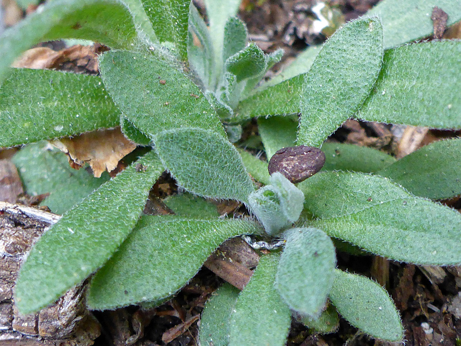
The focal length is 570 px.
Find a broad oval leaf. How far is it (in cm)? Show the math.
Position in the image: (159, 259)
Edge pixels: (87, 300), (253, 222)
Span in the image = √((253 − 87)² + (300 − 222)²) = 183 px
True span ≈ 2.7 cm
Depth = focal length × true span / span in the image = 570 × 2.7 / 183 = 8.4 cm
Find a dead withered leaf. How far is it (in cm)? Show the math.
Position in the image: (96, 149)
Edge pixels: (52, 144), (135, 148)
Span in the image = √((135 − 52)² + (148 − 144)²) = 83 px
True span ≈ 1.5 cm
Depth = focal length × true span / span in the image = 570 × 1.5 / 83 = 10.3 cm
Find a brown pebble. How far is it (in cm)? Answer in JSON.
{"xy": [297, 162], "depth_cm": 8.8}
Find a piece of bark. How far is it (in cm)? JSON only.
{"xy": [439, 22], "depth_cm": 10.0}
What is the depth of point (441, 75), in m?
0.085
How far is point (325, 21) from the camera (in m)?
0.130
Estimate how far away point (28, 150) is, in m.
0.110
